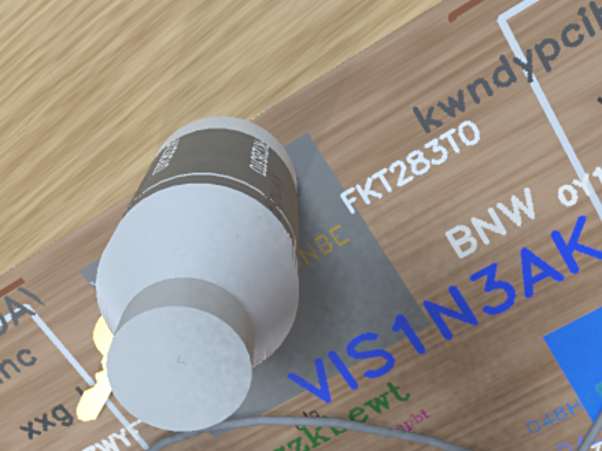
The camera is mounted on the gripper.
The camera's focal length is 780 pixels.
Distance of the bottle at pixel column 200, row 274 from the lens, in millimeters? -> 170 mm.
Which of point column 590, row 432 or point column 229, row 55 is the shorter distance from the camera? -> Point column 229, row 55.
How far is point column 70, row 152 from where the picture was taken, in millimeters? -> 259 mm.
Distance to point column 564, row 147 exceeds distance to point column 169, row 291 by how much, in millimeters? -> 99 mm.
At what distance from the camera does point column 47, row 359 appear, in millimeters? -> 289 mm.
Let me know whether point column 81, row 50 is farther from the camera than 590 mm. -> No.
